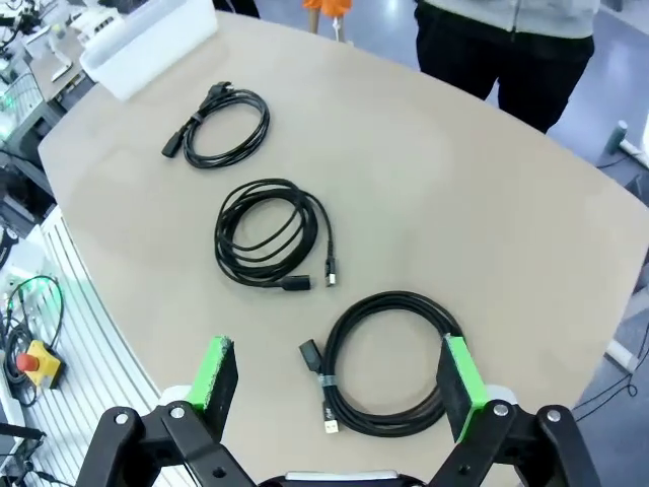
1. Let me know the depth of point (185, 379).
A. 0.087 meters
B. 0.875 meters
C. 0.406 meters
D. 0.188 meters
C
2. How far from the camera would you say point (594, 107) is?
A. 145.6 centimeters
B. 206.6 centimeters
A
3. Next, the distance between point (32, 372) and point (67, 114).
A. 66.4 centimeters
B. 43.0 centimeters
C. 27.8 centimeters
A
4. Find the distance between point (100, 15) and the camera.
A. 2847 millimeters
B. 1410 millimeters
B
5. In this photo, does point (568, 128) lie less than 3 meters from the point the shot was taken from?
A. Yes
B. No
A
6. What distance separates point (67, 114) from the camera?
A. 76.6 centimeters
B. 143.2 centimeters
A
